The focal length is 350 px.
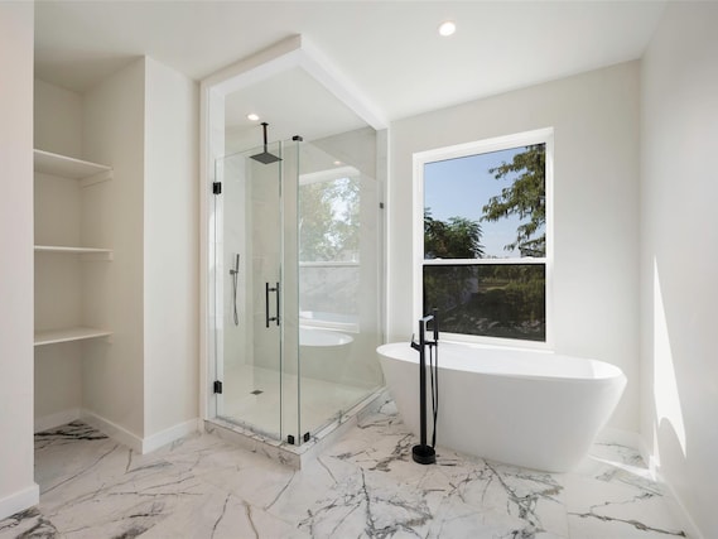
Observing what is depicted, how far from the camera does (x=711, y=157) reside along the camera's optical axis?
4.74 ft

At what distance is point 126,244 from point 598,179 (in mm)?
3359

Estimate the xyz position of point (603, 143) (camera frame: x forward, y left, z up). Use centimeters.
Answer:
(248, -174, 90)

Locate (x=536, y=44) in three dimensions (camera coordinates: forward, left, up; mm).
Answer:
(2236, -1140, 1440)

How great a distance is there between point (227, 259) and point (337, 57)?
64.5 inches

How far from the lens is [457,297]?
10.4ft

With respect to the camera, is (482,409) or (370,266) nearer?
(482,409)

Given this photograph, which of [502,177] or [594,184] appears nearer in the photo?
[594,184]

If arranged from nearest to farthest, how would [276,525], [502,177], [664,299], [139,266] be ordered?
[276,525], [664,299], [139,266], [502,177]

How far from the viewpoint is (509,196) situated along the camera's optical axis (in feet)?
9.77

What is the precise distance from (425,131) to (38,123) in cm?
309

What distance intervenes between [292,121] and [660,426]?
137 inches

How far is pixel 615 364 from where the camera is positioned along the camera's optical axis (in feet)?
8.03

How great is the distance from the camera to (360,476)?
2006 millimetres

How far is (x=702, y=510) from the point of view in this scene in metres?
1.49

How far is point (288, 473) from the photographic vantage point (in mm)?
2029

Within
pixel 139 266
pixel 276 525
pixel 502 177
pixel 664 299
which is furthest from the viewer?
pixel 502 177

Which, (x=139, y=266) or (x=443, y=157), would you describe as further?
(x=443, y=157)

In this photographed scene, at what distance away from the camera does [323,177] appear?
2.64 metres

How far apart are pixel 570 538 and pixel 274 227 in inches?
90.5

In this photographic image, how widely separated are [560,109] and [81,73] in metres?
3.55

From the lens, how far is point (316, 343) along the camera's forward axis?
8.45ft

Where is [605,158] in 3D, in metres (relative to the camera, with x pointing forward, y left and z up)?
(2.47, -1.74, 0.79)
